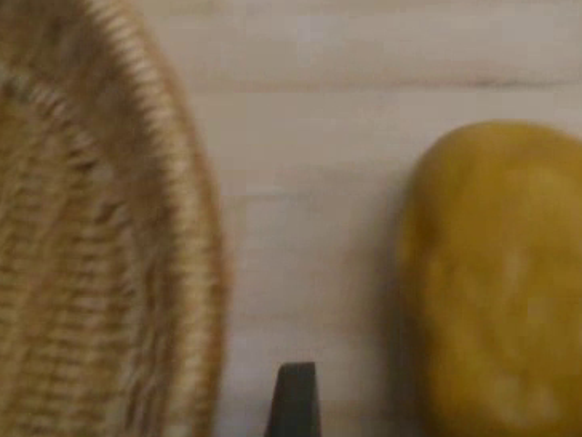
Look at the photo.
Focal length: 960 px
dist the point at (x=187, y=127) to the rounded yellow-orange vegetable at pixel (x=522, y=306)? 0.083 m or so.
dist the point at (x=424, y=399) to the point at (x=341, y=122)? 0.093 m or so.
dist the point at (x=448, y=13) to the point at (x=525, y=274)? 0.094 m or so.
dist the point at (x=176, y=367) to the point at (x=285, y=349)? 0.073 m or so.
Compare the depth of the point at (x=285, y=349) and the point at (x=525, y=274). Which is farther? That would be the point at (x=285, y=349).
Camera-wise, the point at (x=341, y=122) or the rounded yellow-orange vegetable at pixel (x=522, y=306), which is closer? The rounded yellow-orange vegetable at pixel (x=522, y=306) is in front.
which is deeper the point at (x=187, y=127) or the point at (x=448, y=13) The point at (x=448, y=13) lies farther out.
